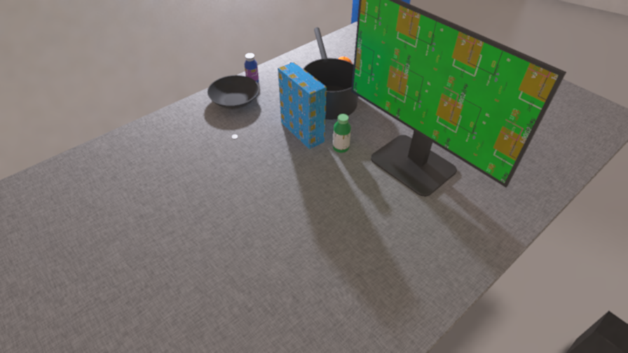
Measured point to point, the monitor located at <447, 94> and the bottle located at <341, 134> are 0.3 metres apart.
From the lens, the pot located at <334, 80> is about 1.5 metres away.
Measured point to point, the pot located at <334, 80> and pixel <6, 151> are 1.2 metres apart.
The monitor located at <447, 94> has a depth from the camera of 1.0 metres.
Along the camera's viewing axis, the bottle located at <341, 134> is 1.3 metres out.
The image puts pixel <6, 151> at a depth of 1.5 metres.
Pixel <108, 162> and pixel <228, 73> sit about 0.8 metres from each other.
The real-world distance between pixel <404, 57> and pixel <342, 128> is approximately 0.3 metres.
